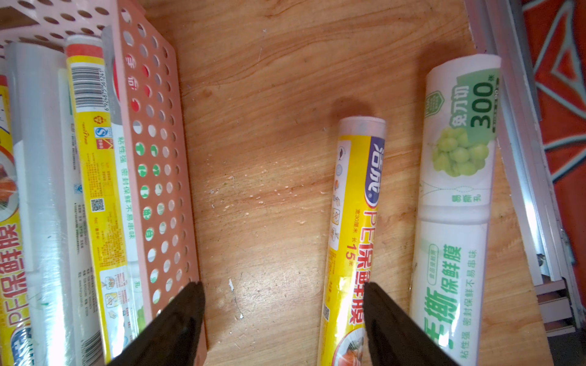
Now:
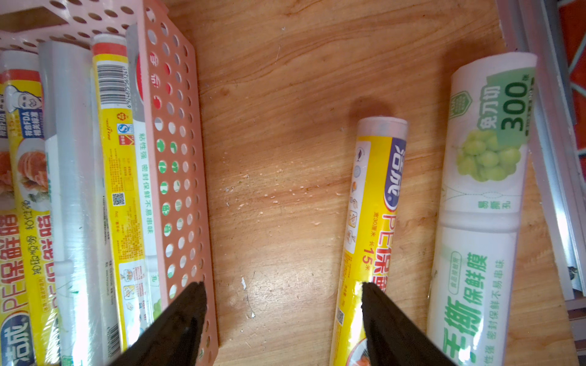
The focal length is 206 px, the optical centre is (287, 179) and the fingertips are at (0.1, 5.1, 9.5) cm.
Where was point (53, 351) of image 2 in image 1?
[25, 364]
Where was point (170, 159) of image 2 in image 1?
[150, 163]
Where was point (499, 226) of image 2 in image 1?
[471, 218]
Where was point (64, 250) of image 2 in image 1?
[33, 261]
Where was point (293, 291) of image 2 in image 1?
[280, 290]
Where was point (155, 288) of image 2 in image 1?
[138, 294]
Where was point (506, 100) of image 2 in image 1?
[475, 99]
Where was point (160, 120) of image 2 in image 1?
[139, 123]
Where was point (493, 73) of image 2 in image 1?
[462, 74]
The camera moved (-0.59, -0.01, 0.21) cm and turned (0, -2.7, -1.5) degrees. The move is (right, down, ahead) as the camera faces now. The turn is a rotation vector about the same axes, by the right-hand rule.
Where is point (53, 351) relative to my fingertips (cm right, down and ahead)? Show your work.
In image 1: (25, 364)
Lens distortion: small
Corrected for the turn = (25, 364) rotated by (0, 2.7, 1.5) degrees = (45, 347)
Disparity in x = 45 - 53 = -8 px, too small to triangulate
Estimated depth ≈ 19.0 cm
Right of the camera ≈ -21.6 cm
Down from the camera ≈ 15.0 cm
Offset = (right, down, depth) - fingertips = (-21.6, 15.0, 19.0) - (0.1, 5.1, 9.5) = (-21.7, 9.9, 9.5) cm
Between the fingers? no
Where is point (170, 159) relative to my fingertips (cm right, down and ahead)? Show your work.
In image 1: (150, 163)
Lens distortion: small
Corrected for the turn = (150, 163) rotated by (0, 2.7, 1.5) degrees = (164, 160)
Disparity in x = 164 - 170 = -6 px, too small to triangulate
Estimated depth ≈ 16.1 cm
Right of the camera ≈ -9.2 cm
Down from the camera ≈ -1.4 cm
Offset = (right, down, depth) - fingertips = (-9.2, -1.4, 16.1) - (0.1, 5.1, 9.5) = (-9.3, -6.5, 6.6) cm
Between the fingers? no
